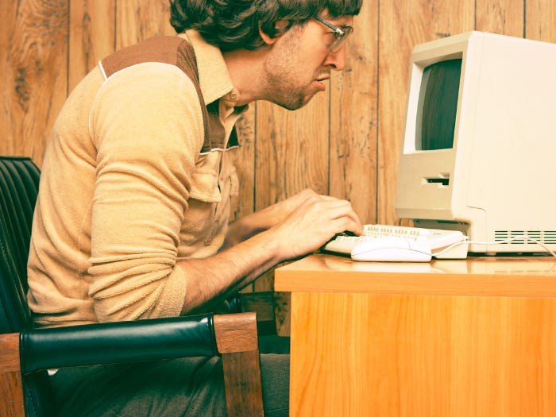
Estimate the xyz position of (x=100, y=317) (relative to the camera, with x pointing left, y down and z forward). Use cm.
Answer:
(26, 16, 105)

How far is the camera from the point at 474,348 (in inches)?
34.4

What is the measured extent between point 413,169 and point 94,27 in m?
1.11

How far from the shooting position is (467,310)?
34.5 inches

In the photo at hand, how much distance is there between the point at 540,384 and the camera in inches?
33.8

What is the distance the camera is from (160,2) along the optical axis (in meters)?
1.96

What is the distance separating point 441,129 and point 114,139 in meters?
0.62

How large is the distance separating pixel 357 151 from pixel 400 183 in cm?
51

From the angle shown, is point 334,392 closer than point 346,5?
Yes

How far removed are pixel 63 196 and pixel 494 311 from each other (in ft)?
2.22

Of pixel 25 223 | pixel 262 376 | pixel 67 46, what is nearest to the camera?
pixel 262 376

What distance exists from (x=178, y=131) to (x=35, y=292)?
1.20 feet

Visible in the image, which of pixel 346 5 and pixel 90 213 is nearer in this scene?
pixel 90 213

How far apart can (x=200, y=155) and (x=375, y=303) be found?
44 centimetres

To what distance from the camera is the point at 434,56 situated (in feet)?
4.33

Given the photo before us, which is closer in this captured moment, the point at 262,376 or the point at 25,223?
the point at 262,376

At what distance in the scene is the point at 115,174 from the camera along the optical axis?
100 centimetres

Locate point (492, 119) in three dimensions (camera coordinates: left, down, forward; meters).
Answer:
(-0.39, -0.16, 1.18)

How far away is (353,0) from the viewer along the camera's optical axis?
1.32 meters

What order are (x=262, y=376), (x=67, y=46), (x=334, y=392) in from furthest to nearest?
1. (x=67, y=46)
2. (x=262, y=376)
3. (x=334, y=392)

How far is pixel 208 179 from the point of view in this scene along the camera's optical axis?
3.92 feet

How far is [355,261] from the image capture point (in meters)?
1.05

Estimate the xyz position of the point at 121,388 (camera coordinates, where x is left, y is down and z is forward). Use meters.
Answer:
(0.23, 0.27, 1.06)
